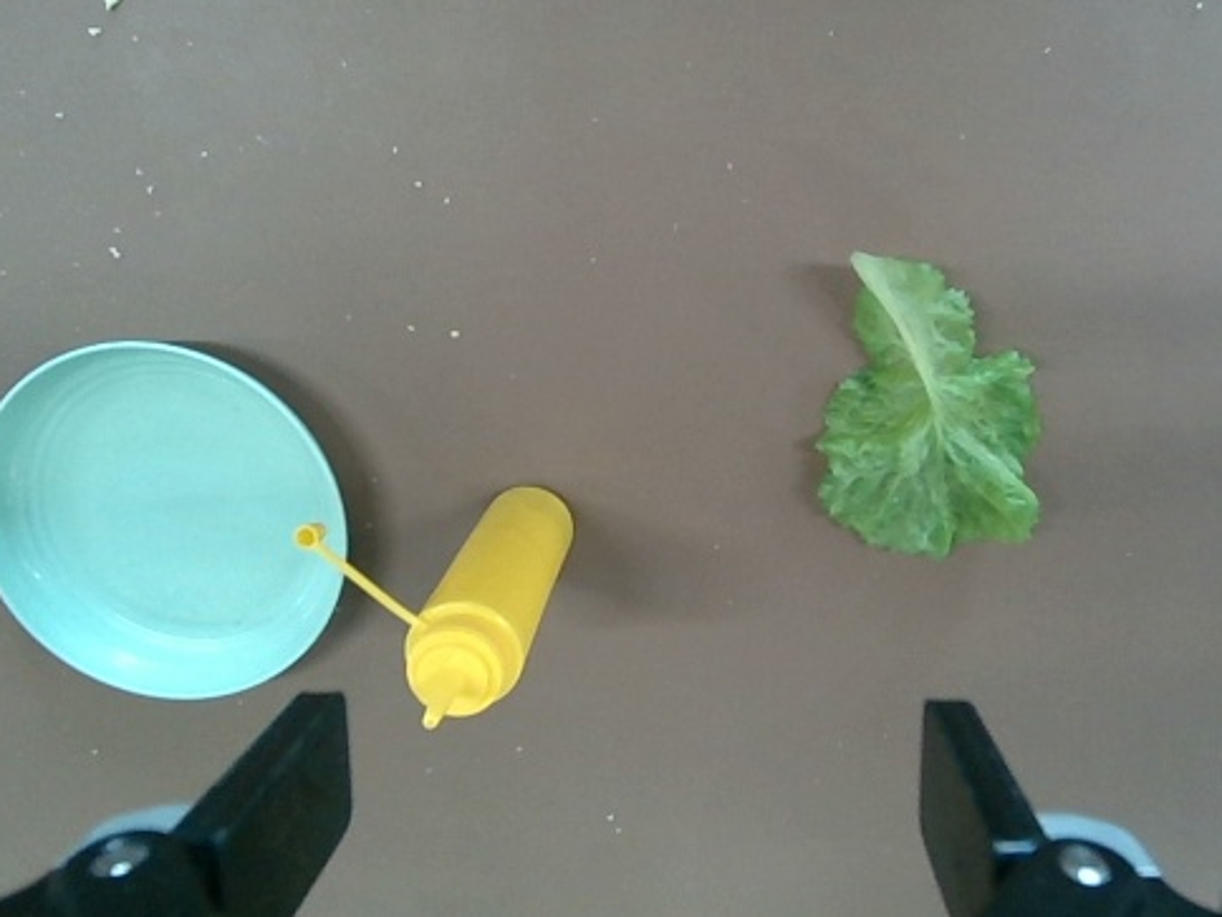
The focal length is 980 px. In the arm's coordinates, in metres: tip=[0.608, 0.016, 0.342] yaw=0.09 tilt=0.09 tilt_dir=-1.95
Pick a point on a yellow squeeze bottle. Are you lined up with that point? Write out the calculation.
Yellow squeeze bottle: pixel (468, 640)
Going straight down, the gripper lands at: (707, 351)
Offset right in the image ≈ -0.089 m
Offset up in the image ≈ -0.085 m
Image right, in the arm's axes = (cos(yaw), sin(yaw)) = (cos(0.09), sin(0.09)) = (0.996, 0.090)
Image up, in the arm's axes = (-sin(yaw), cos(yaw)) = (-0.090, 0.996)
Move = offset right × image right + offset up × image up = -0.089 × (0.996, 0.090) + (-0.085) × (-0.090, 0.996) = (-0.081, -0.093) m
New position = tip + move = (0.608, 0.016) + (-0.081, -0.093) = (0.527, -0.077) m
Distance to move = √((-0.081)² + (-0.093)²) = 0.123 m
Lined up (within 0.02 m)? 0.123 ≥ 0.02, so no
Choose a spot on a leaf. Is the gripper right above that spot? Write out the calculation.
Leaf: pixel (930, 435)
Going straight down, the gripper lands at: (707, 351)
Offset right in the image ≈ 0.111 m
Offset up in the image ≈ -0.040 m
Image right, in the arm's axes = (cos(yaw), sin(yaw)) = (cos(0.09), sin(0.09)) = (0.996, 0.090)
Image up, in the arm's axes = (-sin(yaw), cos(yaw)) = (-0.090, 0.996)
Move = offset right × image right + offset up × image up = 0.111 × (0.996, 0.090) + (-0.040) × (-0.090, 0.996) = (0.114, -0.030) m
New position = tip + move = (0.608, 0.016) + (0.114, -0.030) = (0.722, -0.014) m
Distance to move = √(0.114² + (-0.030)²) = 0.118 m
Lined up (within 0.02 m)? 0.118 ≥ 0.02, so no
